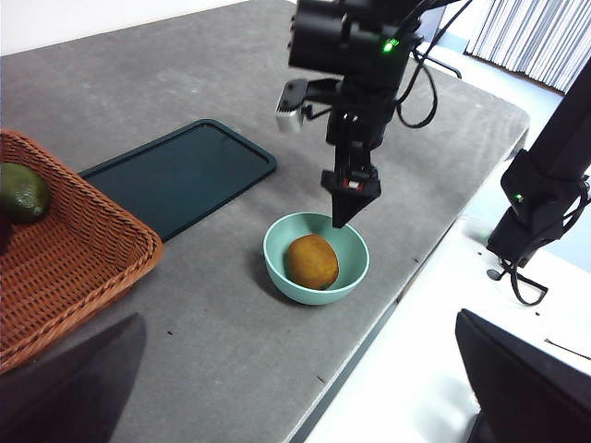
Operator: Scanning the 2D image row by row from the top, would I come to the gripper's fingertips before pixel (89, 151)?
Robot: no
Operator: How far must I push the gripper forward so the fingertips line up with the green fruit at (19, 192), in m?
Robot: approx. 0.326 metres
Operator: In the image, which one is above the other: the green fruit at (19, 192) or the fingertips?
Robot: the green fruit at (19, 192)
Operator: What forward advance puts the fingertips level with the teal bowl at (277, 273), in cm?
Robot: approx. 28.8 centimetres
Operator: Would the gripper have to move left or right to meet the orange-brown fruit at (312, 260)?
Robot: right
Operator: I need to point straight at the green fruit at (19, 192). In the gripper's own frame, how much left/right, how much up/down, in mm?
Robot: left: 302 millimetres / down: 57 millimetres
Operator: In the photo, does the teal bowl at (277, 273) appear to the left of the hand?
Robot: yes
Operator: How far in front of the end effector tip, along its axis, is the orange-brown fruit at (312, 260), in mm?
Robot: approx. 318 millimetres
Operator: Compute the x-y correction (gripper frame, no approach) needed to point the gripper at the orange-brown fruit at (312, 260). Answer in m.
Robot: right: 0.010 metres / down: 0.133 metres
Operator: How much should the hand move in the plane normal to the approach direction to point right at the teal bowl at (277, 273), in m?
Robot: left: 0.027 metres / down: 0.134 metres
